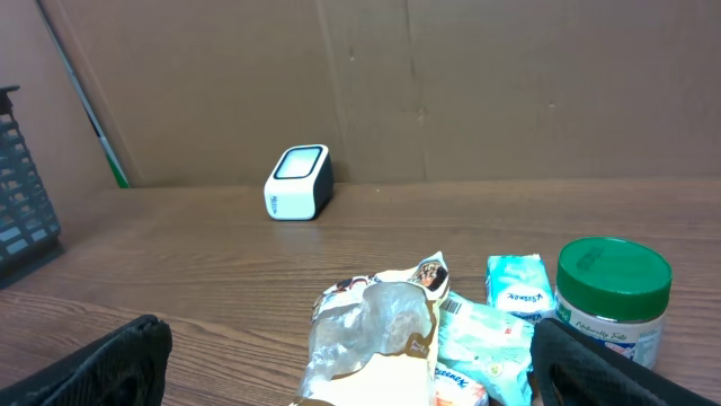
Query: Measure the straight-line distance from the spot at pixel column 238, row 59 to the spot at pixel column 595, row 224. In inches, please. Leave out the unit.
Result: 25.1
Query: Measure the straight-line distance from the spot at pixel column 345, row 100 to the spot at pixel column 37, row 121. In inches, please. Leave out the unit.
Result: 29.9
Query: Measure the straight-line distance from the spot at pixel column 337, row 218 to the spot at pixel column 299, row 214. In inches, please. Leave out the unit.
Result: 2.5
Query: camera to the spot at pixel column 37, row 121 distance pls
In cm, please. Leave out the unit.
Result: 85.0
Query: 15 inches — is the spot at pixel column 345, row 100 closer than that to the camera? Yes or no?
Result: no
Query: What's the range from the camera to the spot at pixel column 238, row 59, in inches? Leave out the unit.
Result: 26.8
